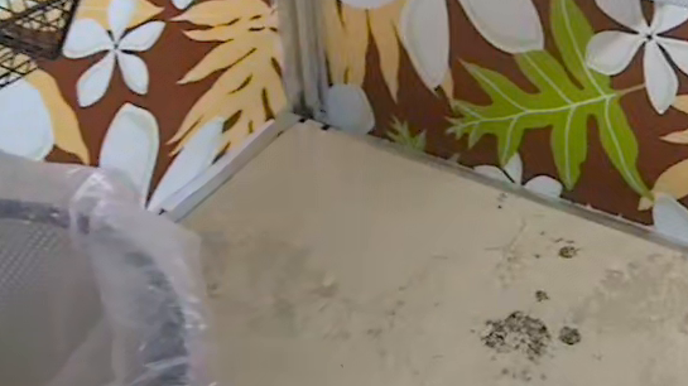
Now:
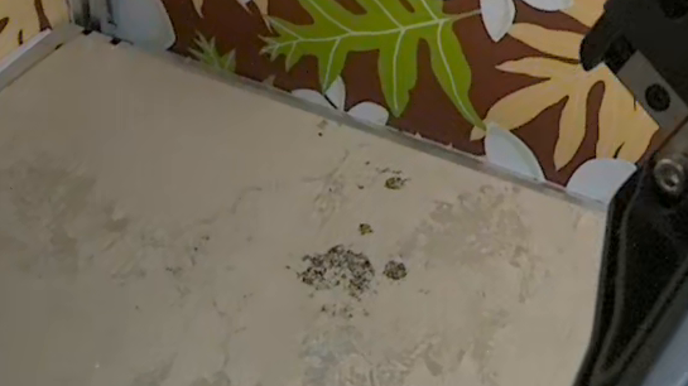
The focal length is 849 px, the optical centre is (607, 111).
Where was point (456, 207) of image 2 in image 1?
[626, 275]
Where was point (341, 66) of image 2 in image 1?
[518, 142]
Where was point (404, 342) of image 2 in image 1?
out of view
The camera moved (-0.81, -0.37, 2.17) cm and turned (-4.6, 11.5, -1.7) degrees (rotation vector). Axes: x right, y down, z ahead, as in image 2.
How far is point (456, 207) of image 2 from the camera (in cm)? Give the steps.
Same point in image 1: (626, 275)
Lens distortion: small, but non-square pixels can throw off triangulation
Depth ≈ 75.8 cm
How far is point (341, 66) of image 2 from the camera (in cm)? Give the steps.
Same point in image 1: (518, 142)
Lens distortion: small
Corrected for the turn = (518, 142) rotated by (4.6, -11.5, 1.7) degrees = (340, 68)
Parallax in y = 68 − 66 = 2 px, too small to triangulate
Depth ≈ 85.7 cm
